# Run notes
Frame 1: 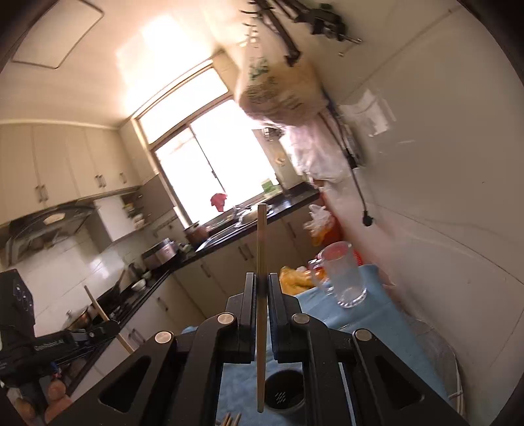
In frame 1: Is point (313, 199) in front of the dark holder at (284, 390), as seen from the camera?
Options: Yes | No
No
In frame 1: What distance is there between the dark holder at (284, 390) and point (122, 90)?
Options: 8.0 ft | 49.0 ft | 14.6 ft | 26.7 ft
8.0 ft
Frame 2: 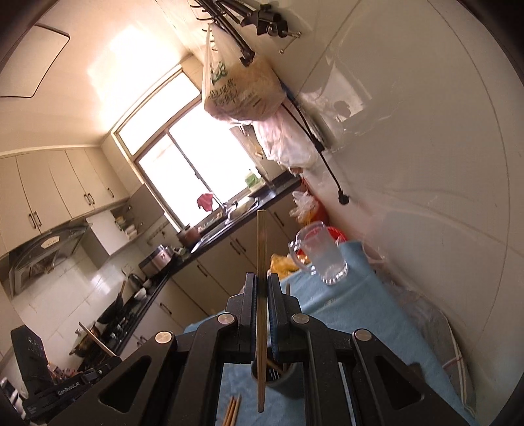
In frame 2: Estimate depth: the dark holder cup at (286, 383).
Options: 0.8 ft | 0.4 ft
0.8 ft
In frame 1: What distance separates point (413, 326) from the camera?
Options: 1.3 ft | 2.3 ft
1.3 ft
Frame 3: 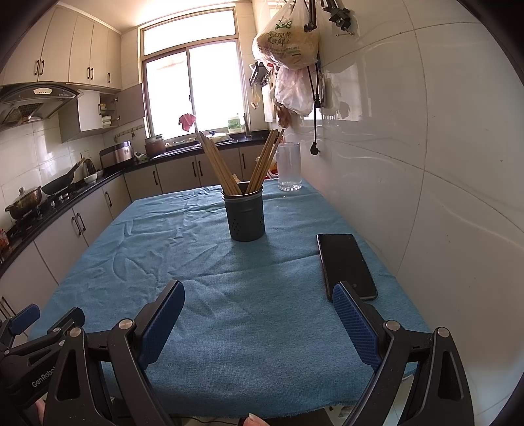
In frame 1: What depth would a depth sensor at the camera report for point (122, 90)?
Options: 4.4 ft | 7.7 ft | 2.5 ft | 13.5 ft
4.4 ft
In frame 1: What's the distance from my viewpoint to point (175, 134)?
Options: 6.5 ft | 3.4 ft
6.5 ft
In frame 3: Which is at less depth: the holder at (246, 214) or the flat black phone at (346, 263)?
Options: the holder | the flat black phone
the flat black phone
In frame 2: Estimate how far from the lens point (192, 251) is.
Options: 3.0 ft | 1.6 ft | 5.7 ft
5.7 ft
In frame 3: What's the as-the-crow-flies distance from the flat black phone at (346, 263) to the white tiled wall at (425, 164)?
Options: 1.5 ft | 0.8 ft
0.8 ft
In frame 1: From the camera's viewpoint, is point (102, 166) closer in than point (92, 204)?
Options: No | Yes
No
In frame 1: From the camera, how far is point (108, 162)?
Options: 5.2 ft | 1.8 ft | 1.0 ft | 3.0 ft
5.2 ft
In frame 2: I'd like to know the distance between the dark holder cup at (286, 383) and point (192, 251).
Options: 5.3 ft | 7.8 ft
5.3 ft
